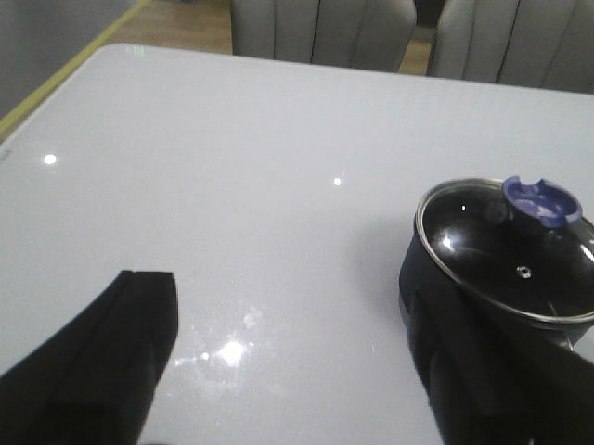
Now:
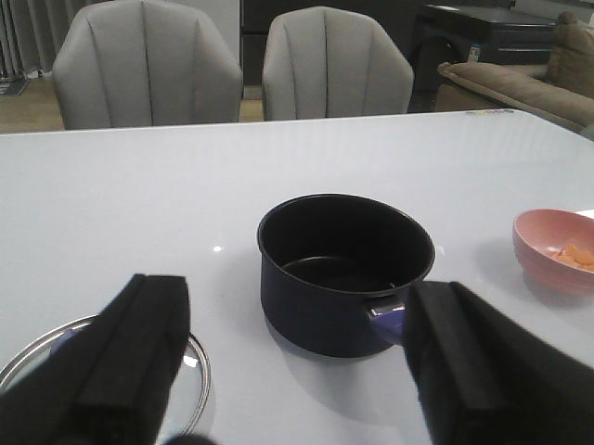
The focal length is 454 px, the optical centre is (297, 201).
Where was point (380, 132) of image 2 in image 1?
[564, 112]
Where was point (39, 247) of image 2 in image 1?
[202, 171]
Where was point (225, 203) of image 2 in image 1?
[375, 163]
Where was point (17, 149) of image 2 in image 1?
[193, 69]
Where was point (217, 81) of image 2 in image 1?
[387, 21]
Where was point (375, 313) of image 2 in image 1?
hidden
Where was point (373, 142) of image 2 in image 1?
[554, 123]
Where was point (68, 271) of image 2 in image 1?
[224, 200]
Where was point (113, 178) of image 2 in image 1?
[273, 114]
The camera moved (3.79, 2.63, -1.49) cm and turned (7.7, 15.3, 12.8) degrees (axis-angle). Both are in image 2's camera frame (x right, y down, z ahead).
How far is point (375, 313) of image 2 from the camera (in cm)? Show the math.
In image 1: hidden, so can't triangulate
Depth ≈ 36.3 cm
